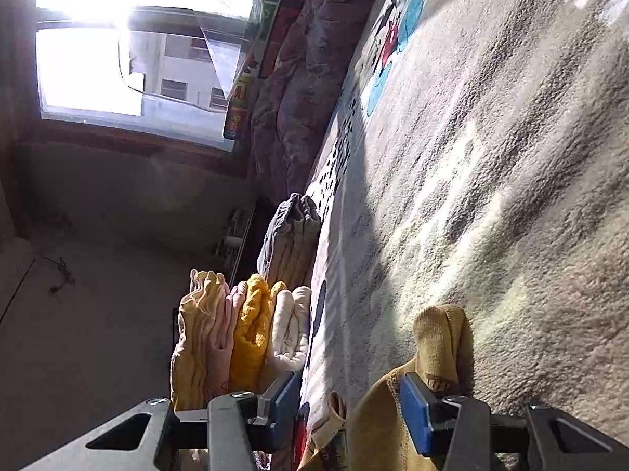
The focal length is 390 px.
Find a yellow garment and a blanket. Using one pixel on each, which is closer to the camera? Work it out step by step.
Yellow garment: pixel (252, 331), depth ≈ 51.9 cm
Blanket: pixel (547, 147), depth ≈ 11.6 cm
Comparison: 11.6 < 51.9
Closer to the camera: blanket
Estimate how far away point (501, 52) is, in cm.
15.6
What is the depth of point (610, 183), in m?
0.085
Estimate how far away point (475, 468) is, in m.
0.063
